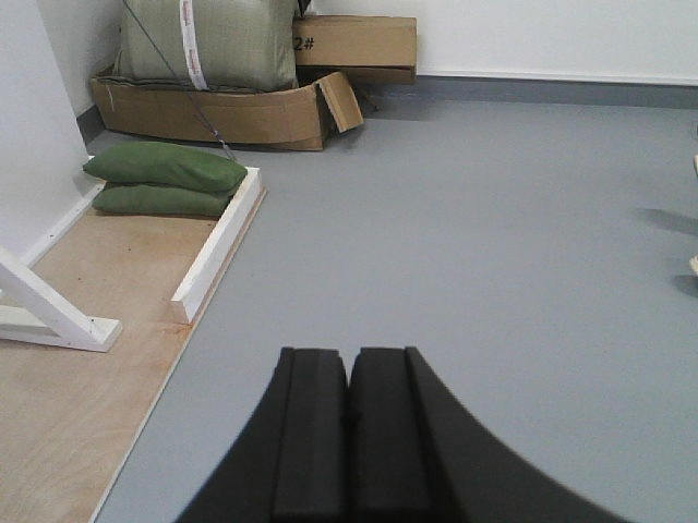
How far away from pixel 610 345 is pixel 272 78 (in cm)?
135.2

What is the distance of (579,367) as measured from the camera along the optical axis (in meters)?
1.23

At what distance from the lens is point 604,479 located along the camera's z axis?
3.334ft

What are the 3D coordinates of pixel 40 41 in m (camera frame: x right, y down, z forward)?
(-0.867, -0.572, 1.524)

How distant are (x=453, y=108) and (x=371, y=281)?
1.21m

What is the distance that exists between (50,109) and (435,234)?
3.934ft

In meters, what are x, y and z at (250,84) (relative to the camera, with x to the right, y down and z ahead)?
(-0.346, -0.565, 1.902)

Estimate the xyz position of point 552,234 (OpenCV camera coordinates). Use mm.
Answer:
(615, -28, 1627)

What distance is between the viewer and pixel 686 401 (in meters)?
1.15

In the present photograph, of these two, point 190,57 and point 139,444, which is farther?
point 190,57

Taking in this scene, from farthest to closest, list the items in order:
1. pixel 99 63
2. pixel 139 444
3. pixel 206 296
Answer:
pixel 99 63, pixel 206 296, pixel 139 444

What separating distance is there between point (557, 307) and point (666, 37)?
144.0cm

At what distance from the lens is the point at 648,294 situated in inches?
55.63

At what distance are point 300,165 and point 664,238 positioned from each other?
121.7 centimetres

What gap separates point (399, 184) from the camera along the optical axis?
187.8 centimetres

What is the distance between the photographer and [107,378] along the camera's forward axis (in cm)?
121.5

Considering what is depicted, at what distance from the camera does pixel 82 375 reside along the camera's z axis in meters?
1.22

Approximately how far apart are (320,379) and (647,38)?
2.51 metres

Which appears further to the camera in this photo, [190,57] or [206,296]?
[190,57]

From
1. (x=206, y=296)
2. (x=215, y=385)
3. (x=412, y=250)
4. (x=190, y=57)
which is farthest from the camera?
(x=190, y=57)

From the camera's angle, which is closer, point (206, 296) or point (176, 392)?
point (176, 392)

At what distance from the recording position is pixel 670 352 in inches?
49.47

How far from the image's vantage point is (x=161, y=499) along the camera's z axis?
100.3cm
